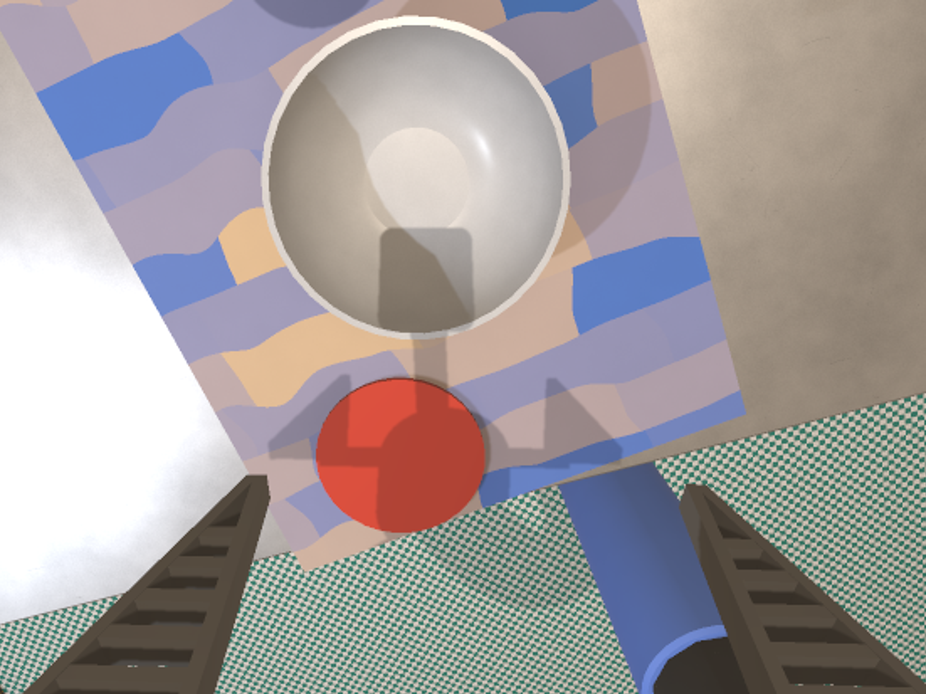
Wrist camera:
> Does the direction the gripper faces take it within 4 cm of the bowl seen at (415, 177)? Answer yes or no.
yes
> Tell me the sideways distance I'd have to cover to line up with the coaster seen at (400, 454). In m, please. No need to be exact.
0.03 m left
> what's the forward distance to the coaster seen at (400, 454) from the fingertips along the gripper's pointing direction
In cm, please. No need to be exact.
18 cm
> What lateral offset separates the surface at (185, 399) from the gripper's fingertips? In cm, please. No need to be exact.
14 cm left
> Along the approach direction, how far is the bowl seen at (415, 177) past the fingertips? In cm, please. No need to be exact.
21 cm
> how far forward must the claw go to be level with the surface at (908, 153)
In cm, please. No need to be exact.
22 cm
